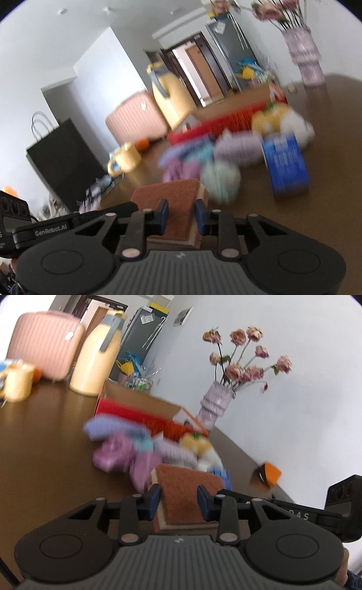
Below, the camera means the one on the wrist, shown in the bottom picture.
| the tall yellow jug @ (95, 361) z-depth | 45.2 cm |
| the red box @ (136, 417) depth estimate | 39.2 cm |
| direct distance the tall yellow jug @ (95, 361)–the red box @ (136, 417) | 27.7 cm |
